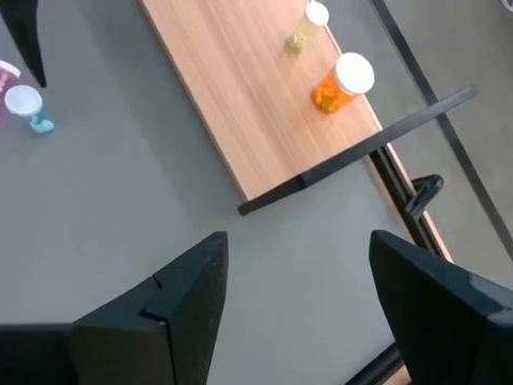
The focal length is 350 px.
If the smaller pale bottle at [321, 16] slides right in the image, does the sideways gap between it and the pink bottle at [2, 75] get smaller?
No.
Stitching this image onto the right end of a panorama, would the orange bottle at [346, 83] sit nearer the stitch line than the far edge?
No.
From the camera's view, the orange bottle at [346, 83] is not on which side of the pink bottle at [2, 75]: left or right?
Left.
